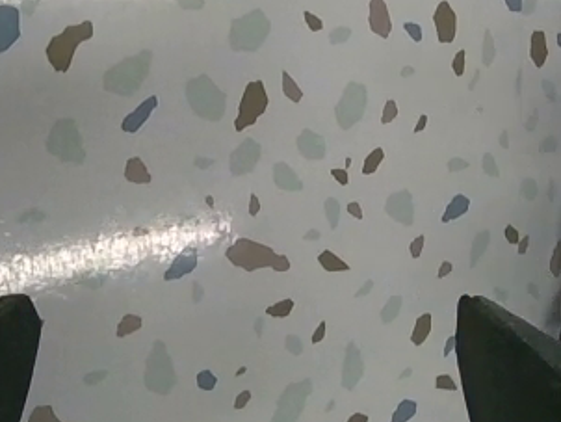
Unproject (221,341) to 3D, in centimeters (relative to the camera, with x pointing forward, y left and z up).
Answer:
(28.7, 2.3, -5.1)

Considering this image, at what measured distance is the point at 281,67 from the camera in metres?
0.282

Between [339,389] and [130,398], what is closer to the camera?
[130,398]

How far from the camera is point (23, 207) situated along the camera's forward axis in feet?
0.768

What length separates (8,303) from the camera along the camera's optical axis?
0.447 feet

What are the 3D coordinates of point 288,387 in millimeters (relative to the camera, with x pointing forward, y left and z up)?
(310, -4, -75)

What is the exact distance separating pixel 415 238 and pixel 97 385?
0.523ft

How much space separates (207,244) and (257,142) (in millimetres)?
44

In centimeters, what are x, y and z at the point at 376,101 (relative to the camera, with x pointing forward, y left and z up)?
(31.3, -4.1, 4.8)

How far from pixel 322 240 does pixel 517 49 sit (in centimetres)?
14.8

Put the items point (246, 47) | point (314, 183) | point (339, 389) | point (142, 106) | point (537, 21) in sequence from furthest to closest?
point (537, 21) > point (339, 389) > point (314, 183) > point (246, 47) > point (142, 106)

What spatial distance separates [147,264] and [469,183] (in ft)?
0.562

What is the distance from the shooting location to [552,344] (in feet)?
0.373

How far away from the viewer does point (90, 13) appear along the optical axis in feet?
0.774

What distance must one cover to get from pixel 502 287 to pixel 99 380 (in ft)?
0.727

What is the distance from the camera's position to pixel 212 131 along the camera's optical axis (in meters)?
0.269

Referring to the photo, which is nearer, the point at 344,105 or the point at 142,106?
the point at 142,106

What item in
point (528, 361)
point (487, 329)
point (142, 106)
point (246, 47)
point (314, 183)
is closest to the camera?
point (528, 361)

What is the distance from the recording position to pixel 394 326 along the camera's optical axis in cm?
34.1

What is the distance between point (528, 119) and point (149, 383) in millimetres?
234

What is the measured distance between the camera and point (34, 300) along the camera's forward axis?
0.241m

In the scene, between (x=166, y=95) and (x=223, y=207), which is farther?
(x=223, y=207)

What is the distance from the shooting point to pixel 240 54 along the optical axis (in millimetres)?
271
